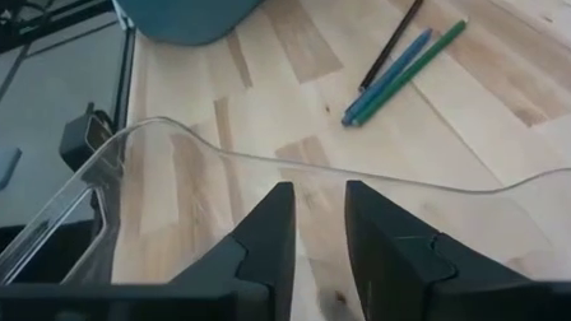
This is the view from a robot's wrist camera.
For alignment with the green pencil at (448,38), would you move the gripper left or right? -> right
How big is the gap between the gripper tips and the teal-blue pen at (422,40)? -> 33.0 cm
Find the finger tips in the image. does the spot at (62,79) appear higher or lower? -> higher
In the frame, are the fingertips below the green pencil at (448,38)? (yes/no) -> yes
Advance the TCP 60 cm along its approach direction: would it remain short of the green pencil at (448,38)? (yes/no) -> no
